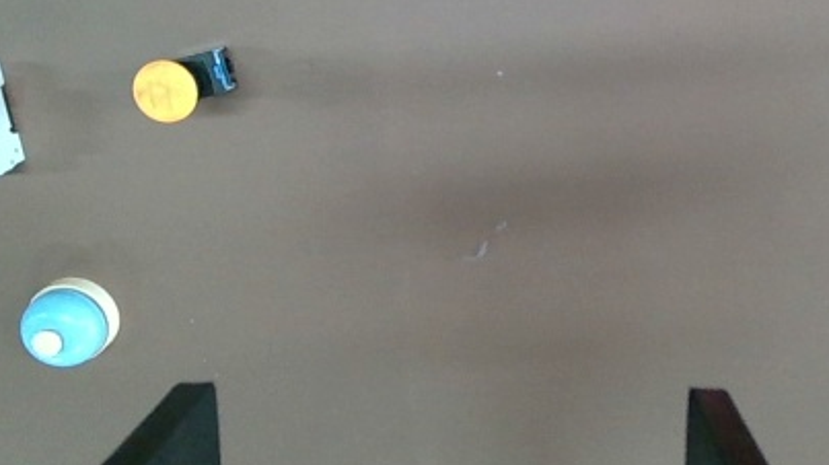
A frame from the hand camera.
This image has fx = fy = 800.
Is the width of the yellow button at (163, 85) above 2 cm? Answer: Yes.
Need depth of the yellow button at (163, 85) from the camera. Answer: 0.485 m, roughly.
